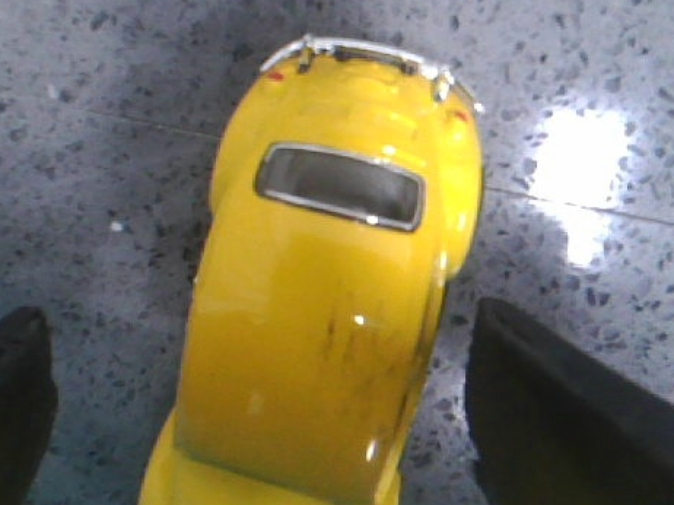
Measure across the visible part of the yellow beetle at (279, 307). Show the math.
Real size ≈ 3.7 cm
Opposite edges: (193, 288), (434, 342)
Apparent size = √((434 − 193)² + (342 − 288)²) = 247 px
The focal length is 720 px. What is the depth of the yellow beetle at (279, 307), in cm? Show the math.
Depth = focal length × real size / apparent size = 720 × 3.7 / 247 = 10.8 cm
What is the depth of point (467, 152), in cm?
11.7
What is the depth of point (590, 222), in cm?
13.3
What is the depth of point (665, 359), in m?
0.134
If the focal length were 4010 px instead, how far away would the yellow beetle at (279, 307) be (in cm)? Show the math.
Depth = focal length × real size / apparent size = 4010 × 3.7 / 247 = 60.1 cm
